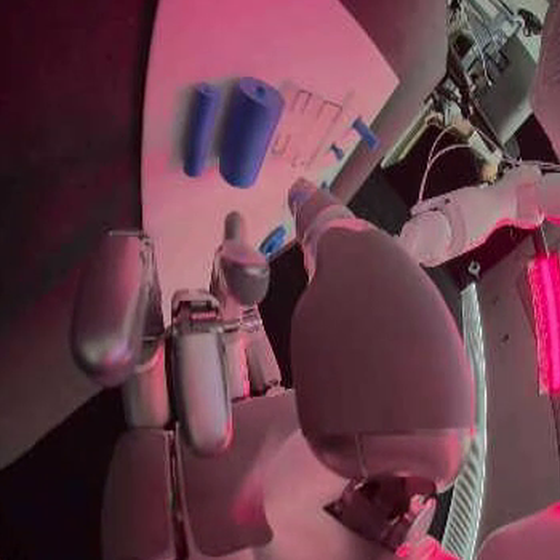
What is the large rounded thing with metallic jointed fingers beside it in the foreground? It looks like part of a robotic hand.
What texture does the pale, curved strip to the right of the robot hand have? It has a ribbed texture with many closely spaced ridges.
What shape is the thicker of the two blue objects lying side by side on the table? A cylinder.
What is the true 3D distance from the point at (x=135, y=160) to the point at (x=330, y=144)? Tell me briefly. Roughly 10 inches in a straight line.
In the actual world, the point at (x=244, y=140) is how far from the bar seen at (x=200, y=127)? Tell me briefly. Looks like 1 inch.
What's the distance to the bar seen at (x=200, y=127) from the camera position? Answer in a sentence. It's about 4 inches away.
